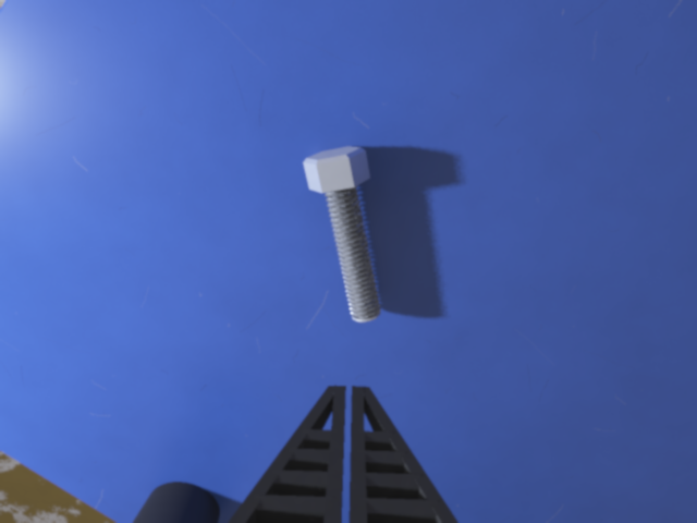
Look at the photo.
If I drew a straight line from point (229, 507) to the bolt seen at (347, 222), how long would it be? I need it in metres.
0.231

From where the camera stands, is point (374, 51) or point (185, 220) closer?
point (374, 51)

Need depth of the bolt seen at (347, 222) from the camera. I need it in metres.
0.210

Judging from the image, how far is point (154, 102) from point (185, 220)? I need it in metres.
0.058

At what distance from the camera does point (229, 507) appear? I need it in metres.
0.314

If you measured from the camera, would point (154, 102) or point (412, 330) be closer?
point (154, 102)

